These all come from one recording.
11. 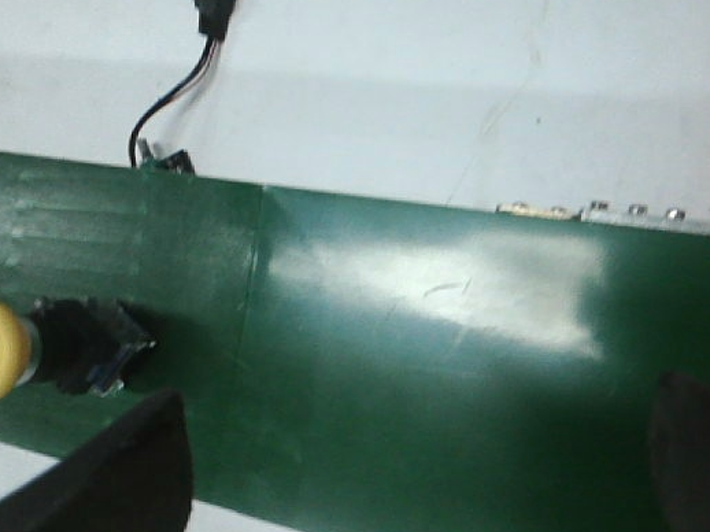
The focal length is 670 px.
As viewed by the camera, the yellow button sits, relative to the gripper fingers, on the left.
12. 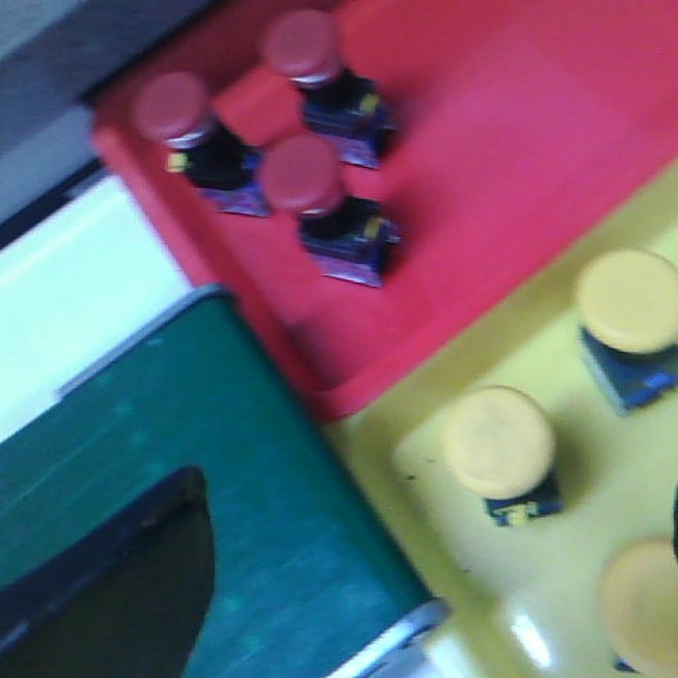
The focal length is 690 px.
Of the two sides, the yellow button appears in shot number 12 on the right.
